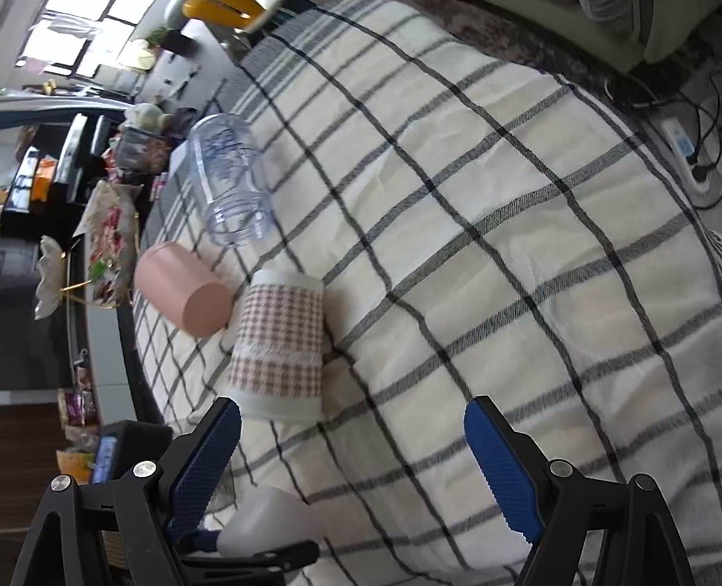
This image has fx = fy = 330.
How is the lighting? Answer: Soft daylight seems to light the room, with a bright window at the top left.
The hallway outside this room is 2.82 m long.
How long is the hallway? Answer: The hallway is 2.82 m long.
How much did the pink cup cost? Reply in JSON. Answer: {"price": null, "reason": "can't tell from the photo"}
Depth estimate for the houndstooth-patterned cup at column 280, row 347, please. Give it in cm. Reply in plain English. Answer: About 18.7 centimetres from the camera.
If you measured straight from the surface at column 256, row 110 to the surface at column 415, row 427 with a ruler, what would you get (cm)? Reply in plain English. Answer: Roughly 33.8 centimetres in a straight line.
How far does the cloth at column 509, row 222 lie from the point of view of this shot (cm)? Reply in plain English. Answer: Its depth is about 16.5 centimetres.
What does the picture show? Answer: A gripper with blue pads is held over a checked cloth with a pink cup, a houndstooth-patterned cup and a clear container on it, in a cluttered room.
how far away is the pink cup at column 183, row 287 from the houndstooth-patterned cup at column 280, row 347
Give it in cm. Reply in plain English. Answer: Around 13.4 centimetres, point to point.
